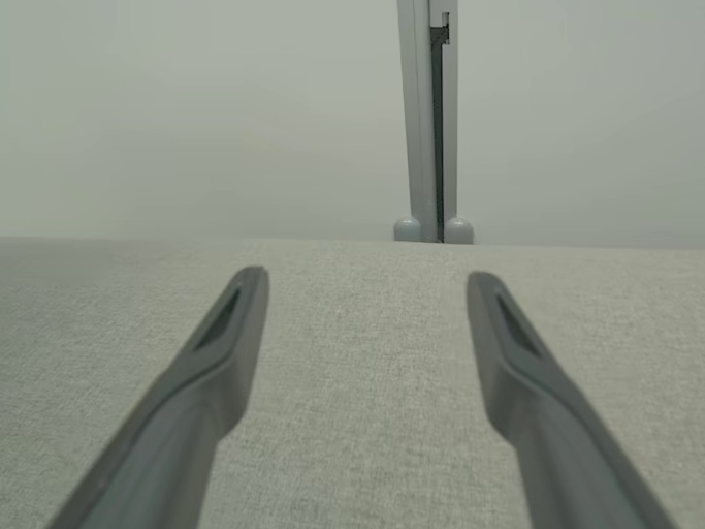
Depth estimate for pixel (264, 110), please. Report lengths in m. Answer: 0.664 meters.
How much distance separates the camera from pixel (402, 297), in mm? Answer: 332 millimeters.
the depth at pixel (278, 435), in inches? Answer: 9.5 inches.
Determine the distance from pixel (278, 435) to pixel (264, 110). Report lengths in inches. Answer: 20.4 inches.
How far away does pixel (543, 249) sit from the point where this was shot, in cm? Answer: 38.8 centimeters.
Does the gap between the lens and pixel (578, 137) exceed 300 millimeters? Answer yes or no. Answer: Yes.
